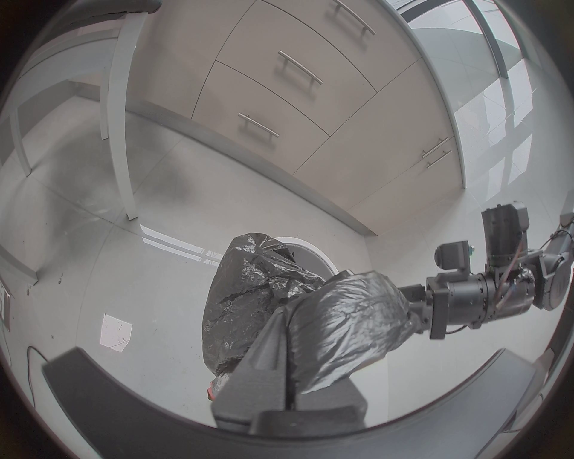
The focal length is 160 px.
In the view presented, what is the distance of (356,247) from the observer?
0.957 meters

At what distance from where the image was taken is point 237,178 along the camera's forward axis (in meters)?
0.593

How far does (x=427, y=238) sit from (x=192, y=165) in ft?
4.052

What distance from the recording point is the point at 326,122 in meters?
0.450

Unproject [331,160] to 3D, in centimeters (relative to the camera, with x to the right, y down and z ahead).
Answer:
(17.8, -27.6, 57.4)

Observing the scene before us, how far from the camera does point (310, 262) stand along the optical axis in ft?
0.975

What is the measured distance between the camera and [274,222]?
1.999 ft

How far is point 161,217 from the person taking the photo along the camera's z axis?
351 millimetres

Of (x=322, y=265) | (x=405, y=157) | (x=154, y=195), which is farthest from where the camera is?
(x=405, y=157)

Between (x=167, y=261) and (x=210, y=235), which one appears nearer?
(x=167, y=261)

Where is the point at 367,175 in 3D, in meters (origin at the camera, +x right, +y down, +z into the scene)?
(0.358, -0.241, 0.618)

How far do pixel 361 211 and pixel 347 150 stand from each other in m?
0.390

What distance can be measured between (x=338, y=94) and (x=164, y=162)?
0.608 meters

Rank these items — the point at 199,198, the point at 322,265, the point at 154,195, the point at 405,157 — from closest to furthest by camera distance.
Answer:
the point at 322,265
the point at 154,195
the point at 199,198
the point at 405,157

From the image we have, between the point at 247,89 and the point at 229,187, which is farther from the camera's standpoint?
the point at 229,187

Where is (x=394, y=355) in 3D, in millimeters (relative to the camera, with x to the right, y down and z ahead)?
(620, 720, 617)

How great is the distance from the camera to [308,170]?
0.616m

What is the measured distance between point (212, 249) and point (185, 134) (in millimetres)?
522

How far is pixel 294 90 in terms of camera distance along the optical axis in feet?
1.208

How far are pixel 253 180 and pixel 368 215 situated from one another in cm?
66.5

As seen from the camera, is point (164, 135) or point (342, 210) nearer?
point (164, 135)

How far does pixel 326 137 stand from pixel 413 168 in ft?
1.428

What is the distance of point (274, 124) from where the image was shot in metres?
0.463
